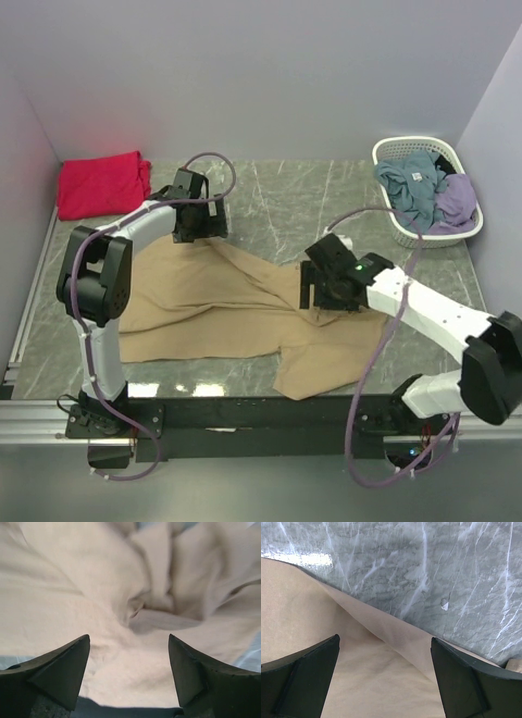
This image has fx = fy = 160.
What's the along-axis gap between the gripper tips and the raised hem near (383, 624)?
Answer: 2.9 cm.
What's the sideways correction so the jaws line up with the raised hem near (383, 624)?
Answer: 0.2 cm to the left.
